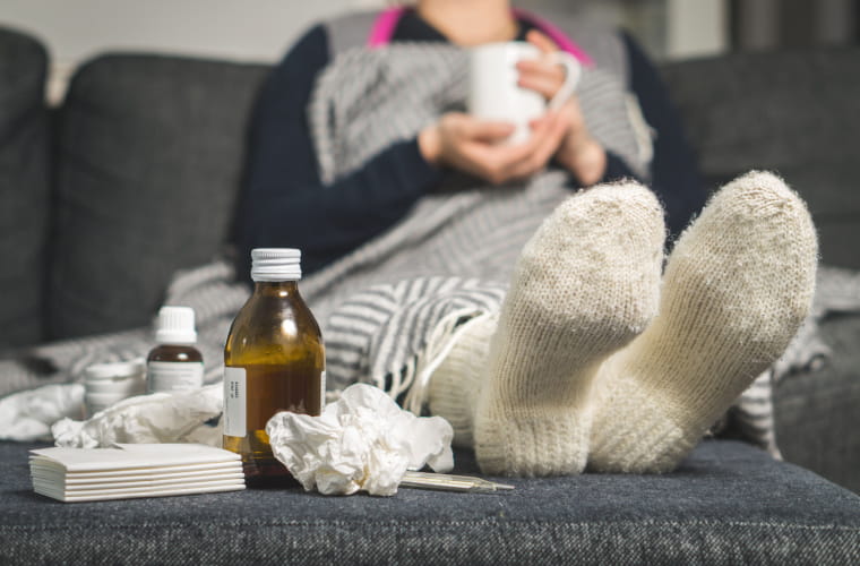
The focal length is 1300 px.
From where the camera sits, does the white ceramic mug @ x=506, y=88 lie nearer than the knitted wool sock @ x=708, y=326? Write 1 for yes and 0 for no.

0

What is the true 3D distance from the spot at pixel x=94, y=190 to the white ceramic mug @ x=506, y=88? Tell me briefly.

About 0.63 metres apart.

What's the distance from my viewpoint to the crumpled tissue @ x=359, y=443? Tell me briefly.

Depth: 0.95 metres.

